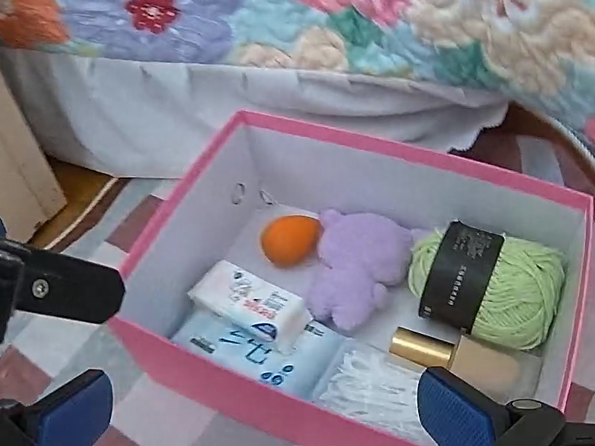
**Across, is the orange ball at pixel 288,237 bigger than 32 millimeters?**
yep

**What is the Euclidean distance between the orange ball at pixel 288,237 and the pink box at pixel 268,166?**
about 69 millimeters

